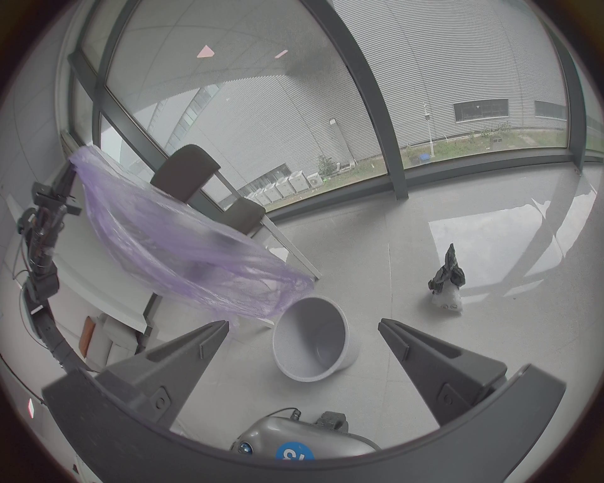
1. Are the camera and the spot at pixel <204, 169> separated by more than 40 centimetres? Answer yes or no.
yes
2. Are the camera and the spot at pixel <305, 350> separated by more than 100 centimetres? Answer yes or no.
no
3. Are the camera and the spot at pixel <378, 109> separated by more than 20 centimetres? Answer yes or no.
yes
